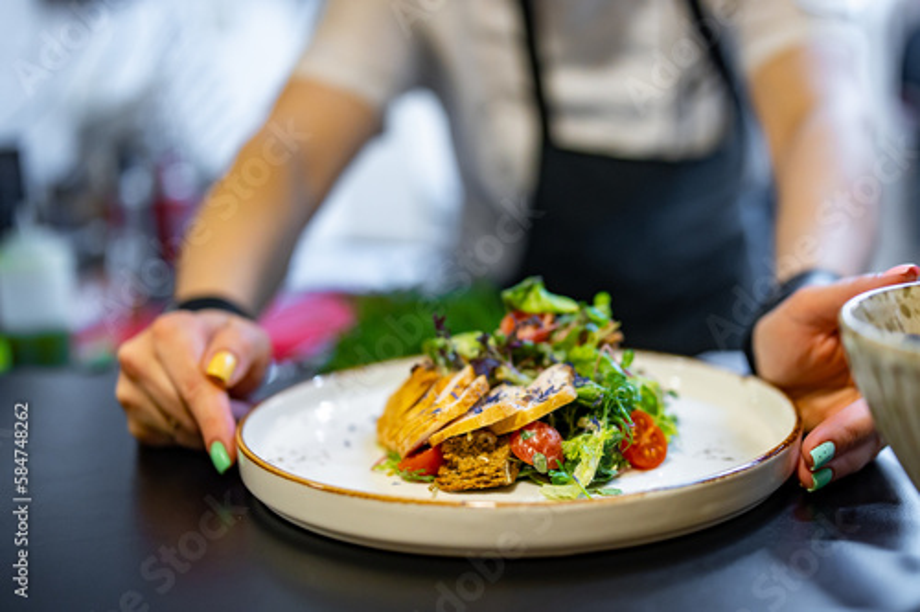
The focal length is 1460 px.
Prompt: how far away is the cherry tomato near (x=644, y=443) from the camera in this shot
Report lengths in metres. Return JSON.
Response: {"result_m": 0.71}

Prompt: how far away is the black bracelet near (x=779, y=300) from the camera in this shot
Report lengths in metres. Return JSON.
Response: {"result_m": 0.79}

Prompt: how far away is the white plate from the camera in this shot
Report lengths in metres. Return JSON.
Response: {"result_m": 0.61}

